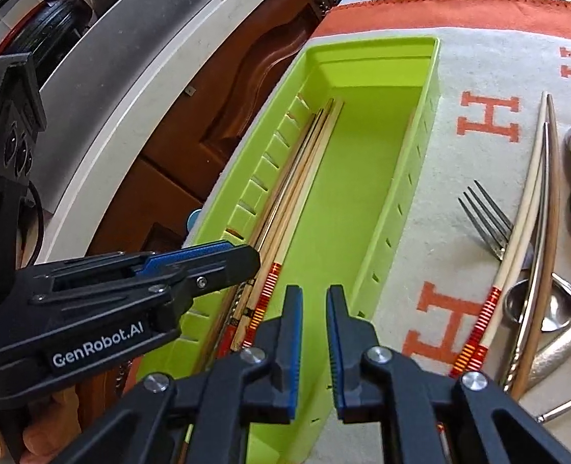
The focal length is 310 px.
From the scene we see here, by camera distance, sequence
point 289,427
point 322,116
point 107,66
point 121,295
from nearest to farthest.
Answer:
point 121,295, point 289,427, point 322,116, point 107,66

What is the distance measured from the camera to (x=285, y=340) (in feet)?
0.291

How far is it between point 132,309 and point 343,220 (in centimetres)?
14.5

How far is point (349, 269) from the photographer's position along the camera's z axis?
0.185 m

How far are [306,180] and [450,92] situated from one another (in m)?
0.133

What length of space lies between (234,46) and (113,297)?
355mm

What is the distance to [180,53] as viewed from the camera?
27.8cm

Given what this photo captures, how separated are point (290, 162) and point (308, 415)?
7.07 inches

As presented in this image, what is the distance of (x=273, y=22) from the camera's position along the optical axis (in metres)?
0.372

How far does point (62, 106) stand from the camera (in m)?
0.248

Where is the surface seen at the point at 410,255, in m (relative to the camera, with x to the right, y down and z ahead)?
(0.072, 0.014, 0.169)

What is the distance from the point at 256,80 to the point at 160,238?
9.70 inches

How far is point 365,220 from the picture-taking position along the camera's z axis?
19.3 cm

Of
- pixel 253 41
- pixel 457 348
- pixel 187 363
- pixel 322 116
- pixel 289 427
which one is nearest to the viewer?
pixel 457 348

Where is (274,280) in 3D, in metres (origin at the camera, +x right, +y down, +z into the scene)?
(-0.007, 0.032, 0.205)

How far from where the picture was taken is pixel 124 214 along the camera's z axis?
311 mm

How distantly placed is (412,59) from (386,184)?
0.101 m

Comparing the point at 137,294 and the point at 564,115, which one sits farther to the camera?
the point at 564,115

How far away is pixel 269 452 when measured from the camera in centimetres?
15.5

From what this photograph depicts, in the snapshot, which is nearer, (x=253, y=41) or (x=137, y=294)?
(x=137, y=294)

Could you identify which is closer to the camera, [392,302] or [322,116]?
[392,302]

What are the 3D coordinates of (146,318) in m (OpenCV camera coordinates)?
(-0.048, 0.030, 0.096)

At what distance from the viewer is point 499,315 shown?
125 millimetres
